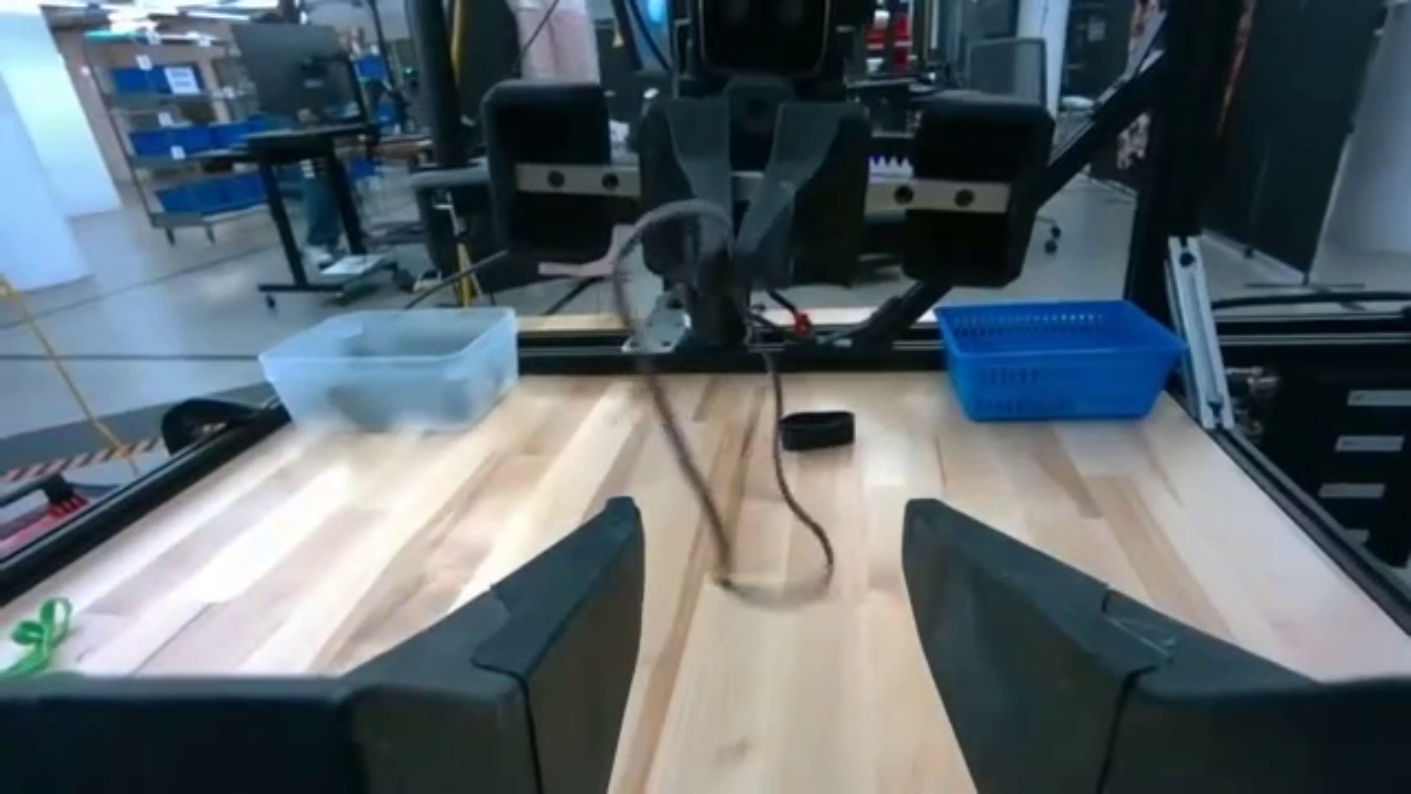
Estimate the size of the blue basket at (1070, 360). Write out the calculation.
Physical size ≈ 14.7 cm
Opposite edges: (950, 363), (1177, 358)
Size in pixels = √((1177 − 950)² + (363 − 358)²) = 227 px
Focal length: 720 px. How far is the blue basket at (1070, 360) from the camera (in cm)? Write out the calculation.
Distance = focal length × physical size / size in pixels = 720 × 14.7 / 227 = 46.6 cm
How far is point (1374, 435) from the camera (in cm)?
56.1
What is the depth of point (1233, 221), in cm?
344.2
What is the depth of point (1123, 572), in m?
0.360
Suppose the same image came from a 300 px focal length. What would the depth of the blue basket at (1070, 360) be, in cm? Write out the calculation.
Distance = focal length × physical size / size in pixels = 300 × 14.7 / 227 = 19.4 cm
